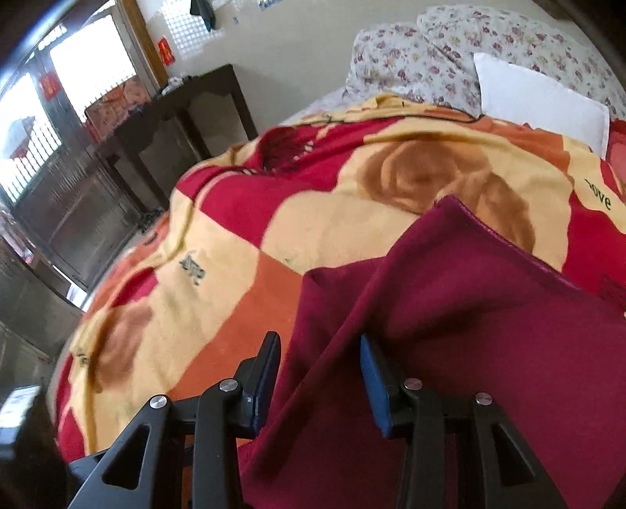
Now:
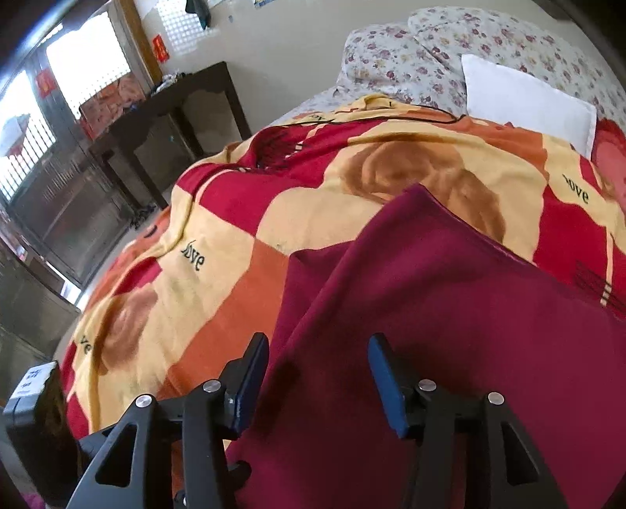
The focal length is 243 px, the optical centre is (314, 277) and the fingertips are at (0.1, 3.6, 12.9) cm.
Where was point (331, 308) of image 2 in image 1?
[354, 335]
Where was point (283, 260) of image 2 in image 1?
[292, 276]
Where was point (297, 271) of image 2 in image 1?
[310, 293]
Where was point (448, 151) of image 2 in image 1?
[475, 153]
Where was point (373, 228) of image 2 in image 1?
[407, 243]
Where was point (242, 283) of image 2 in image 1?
[245, 301]
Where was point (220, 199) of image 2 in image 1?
[222, 204]
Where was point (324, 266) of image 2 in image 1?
[344, 287]
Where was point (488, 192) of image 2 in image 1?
[517, 199]
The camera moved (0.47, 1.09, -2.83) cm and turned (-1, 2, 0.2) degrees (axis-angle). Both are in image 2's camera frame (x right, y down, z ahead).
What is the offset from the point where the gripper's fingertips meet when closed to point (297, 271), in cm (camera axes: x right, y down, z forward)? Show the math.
In image 1: (310, 293)
Lens distortion: small
With the camera's turn undone = (310, 293) rotated by (1, -2, -0.2) degrees = (302, 289)
Parallax in y = 289 - 271 = 18 px
Pixels from centre = 289 - 277 = 12 px
Depth = (focal length * move down - pixels from centre * move ahead) / parallax = (243 * 1.09 - 12 * (-2.83)) / 18 = (264.87 - (-33.96)) / 18 = 298.83 / 18 = 16.6 cm
Right of the camera = (x - centre x) * depth / focal length = (297 - 314) * 16.6 / 243 = -1.2 cm
Down from the camera = (y - centre y) * depth / focal length = (271 - 277) * 16.6 / 243 = -0.4 cm
From the fingertips = (right, down, depth) - fingertips = (-1.2, -0.4, 16.6) - (0.1, 3.6, 12.9) = (-1.3, -4.0, 3.7) cm
Would the fingertips close on that exact spot? no
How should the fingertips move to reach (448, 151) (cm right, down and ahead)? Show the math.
In image 1: (475, 153)
Lens distortion: too large to triangulate
Depth by eye ~ 20.7 cm
Right of the camera ~ 14.5 cm
Down from the camera ~ -13.7 cm
From the fingertips = (right, down, depth) - fingertips = (14.5, -13.7, 20.7) - (0.1, 3.6, 12.9) = (14.4, -17.3, 7.8) cm
Would the fingertips close on that exact spot? no
